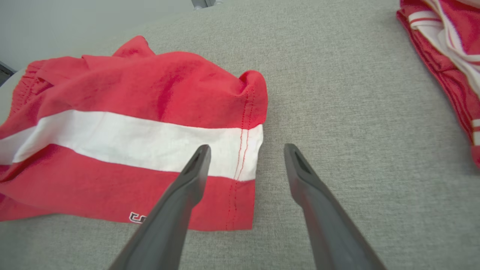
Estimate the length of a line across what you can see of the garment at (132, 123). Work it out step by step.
True span ≈ 17.7 cm
Edge pixels: (128, 221), (137, 36)
Apparent span = √((137 - 128)² + (221 - 36)²) = 185 px
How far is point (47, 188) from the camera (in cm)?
14.8
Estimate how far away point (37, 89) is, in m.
0.171
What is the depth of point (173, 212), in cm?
6.8
